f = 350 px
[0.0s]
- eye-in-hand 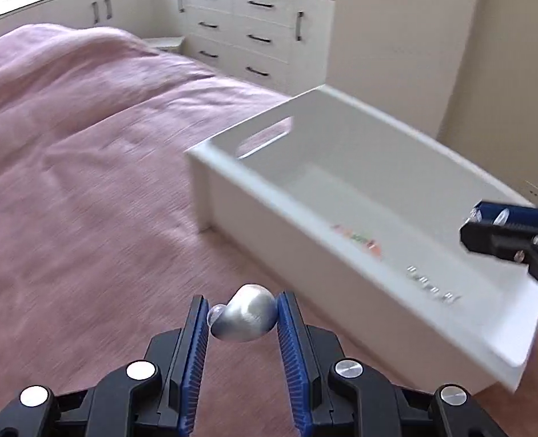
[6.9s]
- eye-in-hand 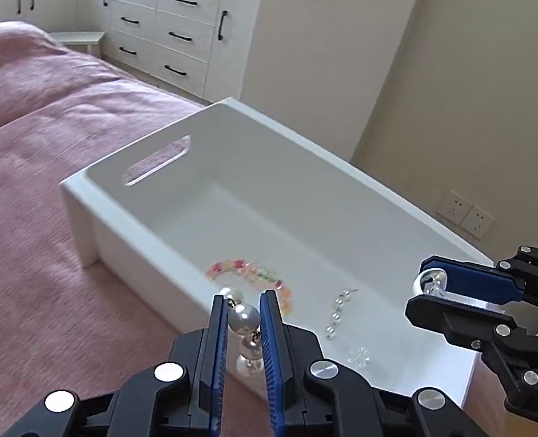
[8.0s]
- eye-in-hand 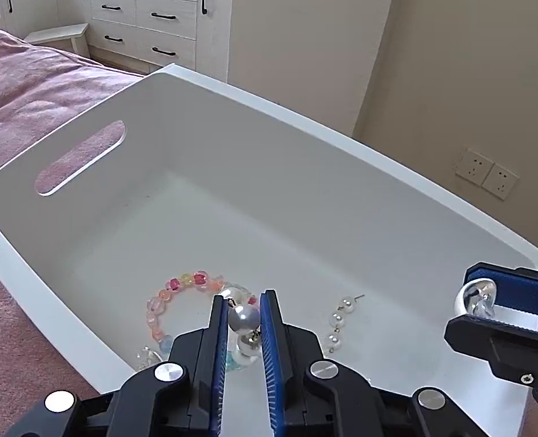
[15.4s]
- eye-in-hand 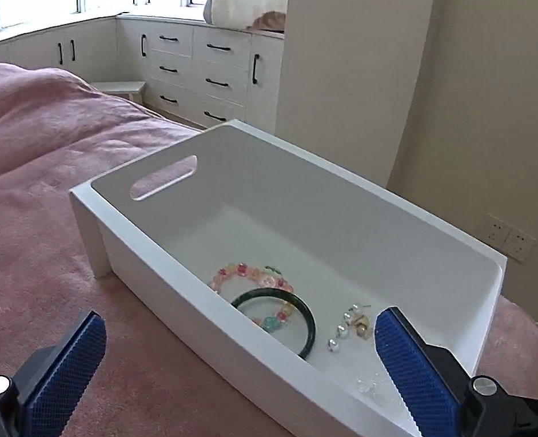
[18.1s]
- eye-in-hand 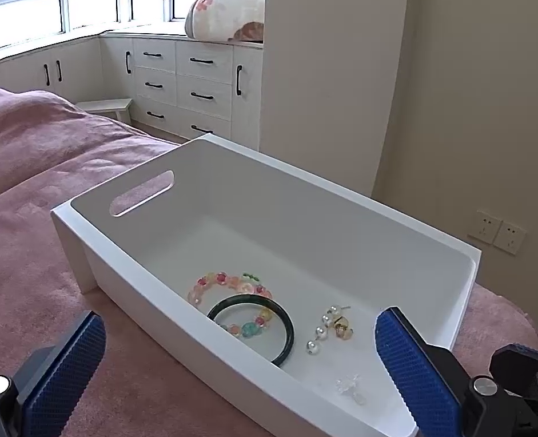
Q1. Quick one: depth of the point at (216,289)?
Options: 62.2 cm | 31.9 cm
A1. 31.9 cm

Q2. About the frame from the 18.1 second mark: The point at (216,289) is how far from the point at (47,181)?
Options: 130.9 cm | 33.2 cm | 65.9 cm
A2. 33.2 cm

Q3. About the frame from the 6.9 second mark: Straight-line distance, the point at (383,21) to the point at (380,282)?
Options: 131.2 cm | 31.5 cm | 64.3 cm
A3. 64.3 cm

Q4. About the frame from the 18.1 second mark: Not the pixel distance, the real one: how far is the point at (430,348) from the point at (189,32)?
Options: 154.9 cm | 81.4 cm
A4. 154.9 cm

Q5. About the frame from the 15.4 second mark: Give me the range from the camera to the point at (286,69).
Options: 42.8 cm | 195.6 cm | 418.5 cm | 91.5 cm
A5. 91.5 cm

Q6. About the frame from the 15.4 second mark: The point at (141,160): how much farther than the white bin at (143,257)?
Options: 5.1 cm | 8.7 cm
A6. 8.7 cm

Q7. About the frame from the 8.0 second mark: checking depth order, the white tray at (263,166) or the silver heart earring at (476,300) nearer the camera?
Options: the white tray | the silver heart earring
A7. the silver heart earring

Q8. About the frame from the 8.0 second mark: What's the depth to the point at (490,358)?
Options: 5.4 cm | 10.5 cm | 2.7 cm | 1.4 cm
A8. 10.5 cm

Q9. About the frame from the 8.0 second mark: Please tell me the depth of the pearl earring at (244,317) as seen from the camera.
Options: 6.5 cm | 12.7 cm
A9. 12.7 cm

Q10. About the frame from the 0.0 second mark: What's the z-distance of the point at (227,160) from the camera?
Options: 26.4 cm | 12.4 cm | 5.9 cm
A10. 26.4 cm

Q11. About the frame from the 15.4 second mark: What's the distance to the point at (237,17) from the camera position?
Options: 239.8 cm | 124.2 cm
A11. 124.2 cm

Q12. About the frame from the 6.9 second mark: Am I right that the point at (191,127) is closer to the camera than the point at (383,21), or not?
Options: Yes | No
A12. Yes

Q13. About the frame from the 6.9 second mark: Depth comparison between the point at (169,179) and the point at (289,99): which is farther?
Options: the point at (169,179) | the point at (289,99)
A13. the point at (289,99)

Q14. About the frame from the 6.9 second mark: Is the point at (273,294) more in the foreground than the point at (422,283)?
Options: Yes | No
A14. Yes

